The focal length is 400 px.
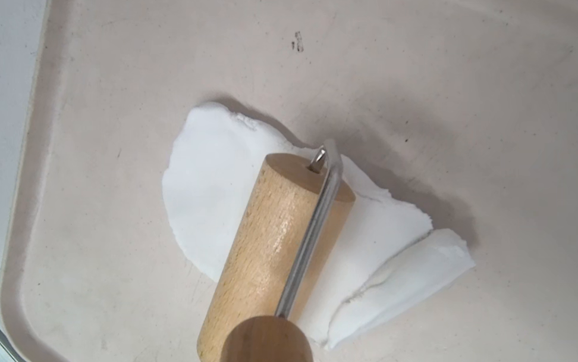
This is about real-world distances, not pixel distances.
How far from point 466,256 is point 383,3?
0.104 meters

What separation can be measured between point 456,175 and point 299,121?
0.069 meters

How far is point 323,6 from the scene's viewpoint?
182mm

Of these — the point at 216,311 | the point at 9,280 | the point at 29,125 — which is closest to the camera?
the point at 216,311

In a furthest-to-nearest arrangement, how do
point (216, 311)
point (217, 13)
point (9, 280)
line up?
point (9, 280) → point (217, 13) → point (216, 311)

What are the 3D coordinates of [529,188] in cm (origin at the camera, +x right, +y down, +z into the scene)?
(9.4, 0.4, 17.6)

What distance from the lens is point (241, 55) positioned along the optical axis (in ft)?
0.623

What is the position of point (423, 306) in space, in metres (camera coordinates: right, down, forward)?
(0.059, 0.054, 0.189)

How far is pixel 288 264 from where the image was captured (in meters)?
0.151

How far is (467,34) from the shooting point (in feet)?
0.570

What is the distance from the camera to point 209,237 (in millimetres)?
205

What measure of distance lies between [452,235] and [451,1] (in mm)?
87

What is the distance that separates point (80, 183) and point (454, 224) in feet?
0.638

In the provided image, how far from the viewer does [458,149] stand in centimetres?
17.9

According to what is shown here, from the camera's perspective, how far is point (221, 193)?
200mm

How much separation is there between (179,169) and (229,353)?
12.3 cm

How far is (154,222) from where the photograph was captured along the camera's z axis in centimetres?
21.1

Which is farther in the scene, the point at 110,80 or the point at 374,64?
the point at 110,80

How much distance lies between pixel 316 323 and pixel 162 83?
136 millimetres

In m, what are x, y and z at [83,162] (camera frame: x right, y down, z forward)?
(-0.118, -0.009, 0.215)

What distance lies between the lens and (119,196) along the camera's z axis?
0.213 m

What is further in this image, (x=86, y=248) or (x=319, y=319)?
(x=86, y=248)

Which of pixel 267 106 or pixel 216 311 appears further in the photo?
pixel 267 106
